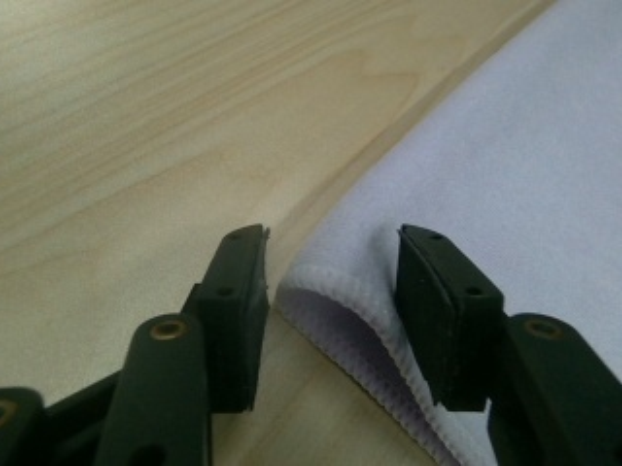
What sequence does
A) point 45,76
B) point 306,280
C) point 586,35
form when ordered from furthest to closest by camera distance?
point 586,35 > point 45,76 > point 306,280

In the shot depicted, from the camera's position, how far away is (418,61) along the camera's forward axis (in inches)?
6.82

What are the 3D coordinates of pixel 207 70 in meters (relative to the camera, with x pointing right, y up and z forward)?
(-0.035, 0.055, 0.140)

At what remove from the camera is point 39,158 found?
0.110m

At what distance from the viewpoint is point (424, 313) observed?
0.272ft

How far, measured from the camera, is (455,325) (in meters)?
0.071

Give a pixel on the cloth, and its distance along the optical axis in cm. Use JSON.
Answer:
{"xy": [562, 164], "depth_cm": 17.7}

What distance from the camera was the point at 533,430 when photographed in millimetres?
62

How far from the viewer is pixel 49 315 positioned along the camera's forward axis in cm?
9.5

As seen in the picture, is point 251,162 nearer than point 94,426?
No

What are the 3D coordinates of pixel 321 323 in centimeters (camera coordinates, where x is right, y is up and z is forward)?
(0.2, -2.1, 9.6)

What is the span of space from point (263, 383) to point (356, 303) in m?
0.032

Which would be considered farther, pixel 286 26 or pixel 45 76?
pixel 286 26

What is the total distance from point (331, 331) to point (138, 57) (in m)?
0.107

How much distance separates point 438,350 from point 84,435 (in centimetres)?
5.9

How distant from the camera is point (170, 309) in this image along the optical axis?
0.340 feet

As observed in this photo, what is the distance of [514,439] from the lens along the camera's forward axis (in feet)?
0.218

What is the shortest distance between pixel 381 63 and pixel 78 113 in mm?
111
